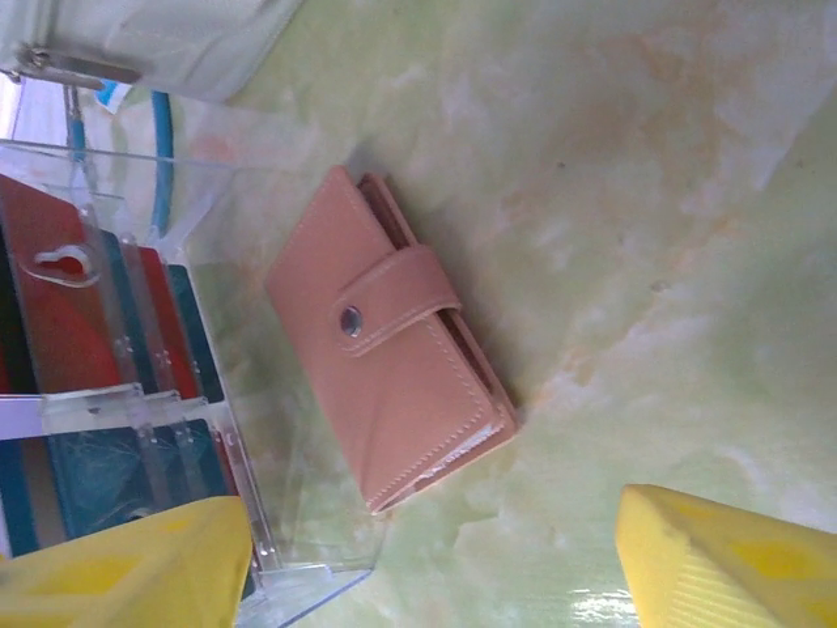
Operator: Please say distance from gripper finger tip until the card holder at pixel <411, 395>. In centimetres, please. A rough figure will do. Leave out the unit.
Robot: 7
